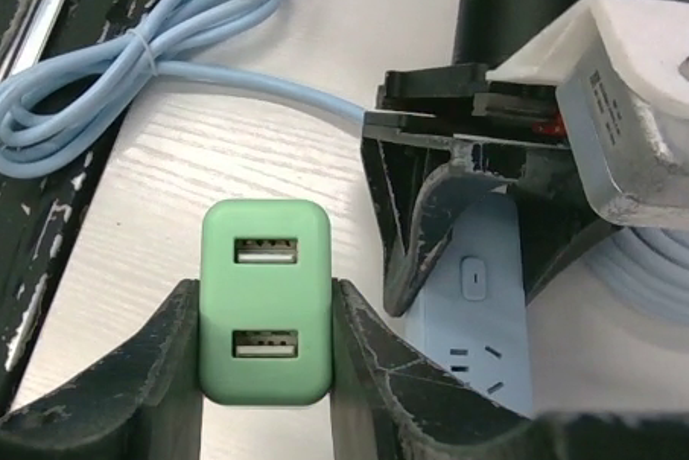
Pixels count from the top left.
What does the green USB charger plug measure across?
1.0 inches
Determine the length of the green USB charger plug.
1.5 inches
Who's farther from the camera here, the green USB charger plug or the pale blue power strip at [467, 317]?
the pale blue power strip
